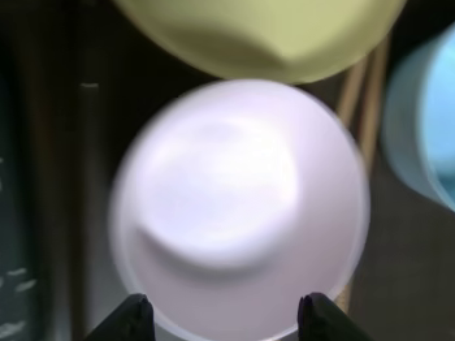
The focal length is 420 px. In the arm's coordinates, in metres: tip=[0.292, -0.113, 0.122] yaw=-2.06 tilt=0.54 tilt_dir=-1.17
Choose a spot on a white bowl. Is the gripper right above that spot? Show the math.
White bowl: at (241, 208)
Going straight down, the gripper lands at: (136, 225)
Error right in the image ≈ 0.059 m
Error up in the image ≈ 0.004 m
Image right, in the arm's axes = (cos(yaw), sin(yaw)) = (cos(-2.06), sin(-2.06)) = (-0.470, -0.883)
Image up, in the arm's axes = (-sin(yaw), cos(yaw)) = (0.883, -0.470)
Move = error right * image right + error up * image up = 0.059 * (-0.470, -0.883) + 0.004 * (0.883, -0.470) = (-0.024, -0.054) m
Goal = tip + move = (0.292, -0.113) + (-0.024, -0.054) = (0.268, -0.167) m
Distance to move = sqrt((-0.024)^2 + (-0.054)^2) = 0.059 m
Lined up (within 0.02 m)? 0.059 >= 0.02, so no
